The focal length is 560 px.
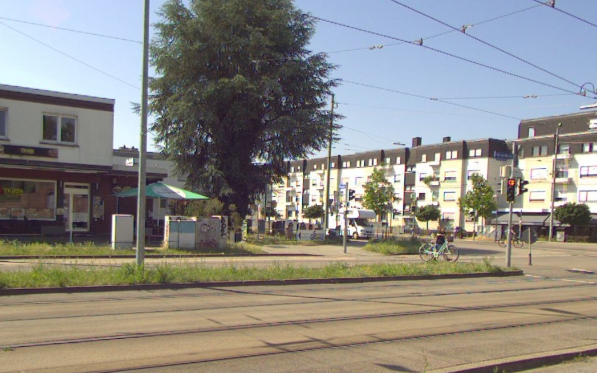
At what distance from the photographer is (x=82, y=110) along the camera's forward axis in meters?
27.2

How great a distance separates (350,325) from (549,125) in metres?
77.5

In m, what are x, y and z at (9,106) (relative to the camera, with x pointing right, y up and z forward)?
(-13.43, 3.61, 25.11)

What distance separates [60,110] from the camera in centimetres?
2662

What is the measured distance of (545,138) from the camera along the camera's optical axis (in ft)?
246

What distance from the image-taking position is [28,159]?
25270mm

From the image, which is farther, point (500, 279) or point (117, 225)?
point (117, 225)

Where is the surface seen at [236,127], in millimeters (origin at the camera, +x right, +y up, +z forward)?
(-4399, 3992, 39828)

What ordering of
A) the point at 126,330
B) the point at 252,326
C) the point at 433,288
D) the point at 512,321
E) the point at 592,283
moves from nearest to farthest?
1. the point at 126,330
2. the point at 252,326
3. the point at 512,321
4. the point at 433,288
5. the point at 592,283

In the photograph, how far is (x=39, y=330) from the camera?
6.59 meters

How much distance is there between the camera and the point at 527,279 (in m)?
16.4

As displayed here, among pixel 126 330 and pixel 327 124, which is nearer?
pixel 126 330

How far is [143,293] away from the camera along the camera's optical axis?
10.1 meters

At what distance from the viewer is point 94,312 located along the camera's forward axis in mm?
8061

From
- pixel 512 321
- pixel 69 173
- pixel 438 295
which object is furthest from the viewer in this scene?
pixel 69 173

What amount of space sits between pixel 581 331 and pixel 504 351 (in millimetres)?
2160

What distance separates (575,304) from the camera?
11512mm

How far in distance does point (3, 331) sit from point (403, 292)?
8.07 m

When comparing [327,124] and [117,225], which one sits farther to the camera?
[327,124]

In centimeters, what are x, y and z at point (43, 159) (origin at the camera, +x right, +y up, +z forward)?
(-1229, 130, 2600)

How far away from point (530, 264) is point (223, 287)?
13620 millimetres

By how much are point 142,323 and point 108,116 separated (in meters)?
22.6

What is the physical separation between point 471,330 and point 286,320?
265 cm
